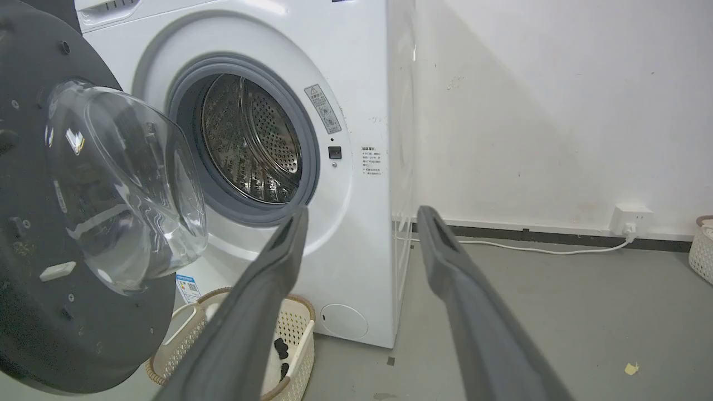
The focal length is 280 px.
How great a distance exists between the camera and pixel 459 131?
0.892m

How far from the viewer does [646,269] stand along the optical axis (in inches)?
31.18

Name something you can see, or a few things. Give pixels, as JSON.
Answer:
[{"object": "washing machine door", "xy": [33, 312]}]

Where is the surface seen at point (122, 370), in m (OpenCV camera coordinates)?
(-0.253, 0.189, 0.286)

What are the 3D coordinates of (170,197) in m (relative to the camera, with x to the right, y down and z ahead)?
(-0.252, 0.001, 0.372)

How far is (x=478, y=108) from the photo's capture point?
0.847 metres

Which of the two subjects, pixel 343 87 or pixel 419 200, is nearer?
pixel 343 87

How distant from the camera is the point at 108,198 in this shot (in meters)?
0.292

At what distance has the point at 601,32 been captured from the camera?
684mm

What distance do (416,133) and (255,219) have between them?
607 mm

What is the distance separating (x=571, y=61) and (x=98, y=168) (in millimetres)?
1036

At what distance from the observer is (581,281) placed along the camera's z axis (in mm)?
783

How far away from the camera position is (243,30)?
424 mm

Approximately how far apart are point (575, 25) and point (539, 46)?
9.3cm

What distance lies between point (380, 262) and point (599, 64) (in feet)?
2.645

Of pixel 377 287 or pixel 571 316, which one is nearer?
pixel 377 287

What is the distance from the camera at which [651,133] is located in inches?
29.17

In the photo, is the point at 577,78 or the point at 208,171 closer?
the point at 208,171
